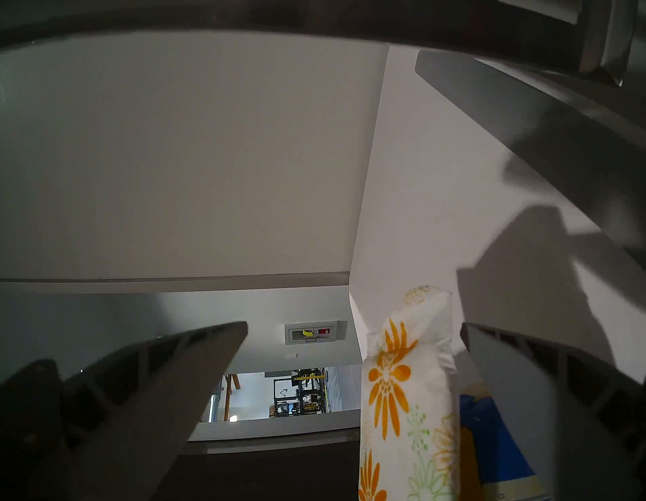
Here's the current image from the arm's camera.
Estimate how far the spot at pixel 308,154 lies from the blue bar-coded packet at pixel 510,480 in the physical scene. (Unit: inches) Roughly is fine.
It's about 18 in.
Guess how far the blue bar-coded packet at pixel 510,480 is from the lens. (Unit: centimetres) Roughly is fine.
Around 9 cm.
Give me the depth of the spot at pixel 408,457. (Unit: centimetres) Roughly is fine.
Roughly 11 cm from the viewpoint.
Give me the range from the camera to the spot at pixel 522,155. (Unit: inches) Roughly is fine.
The camera is 6 in from the spot at pixel 522,155.
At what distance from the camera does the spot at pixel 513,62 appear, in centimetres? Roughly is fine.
Estimated at 9 cm.
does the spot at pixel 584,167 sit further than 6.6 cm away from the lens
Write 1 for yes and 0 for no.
1
